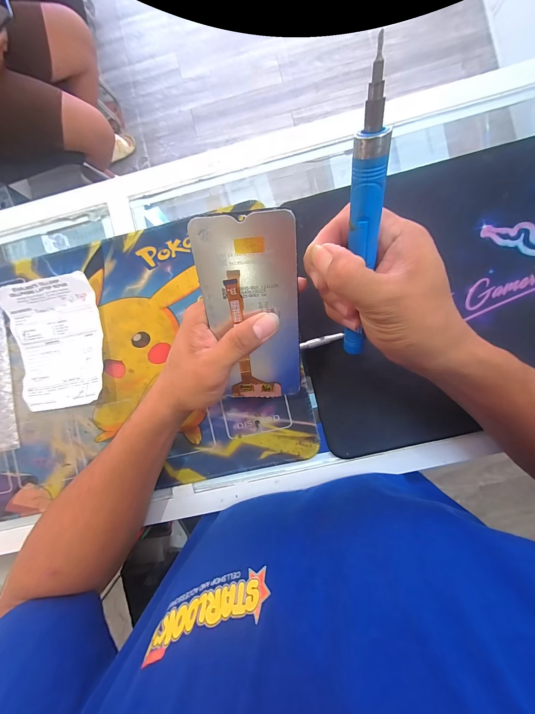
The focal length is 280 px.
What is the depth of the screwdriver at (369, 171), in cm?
18.8
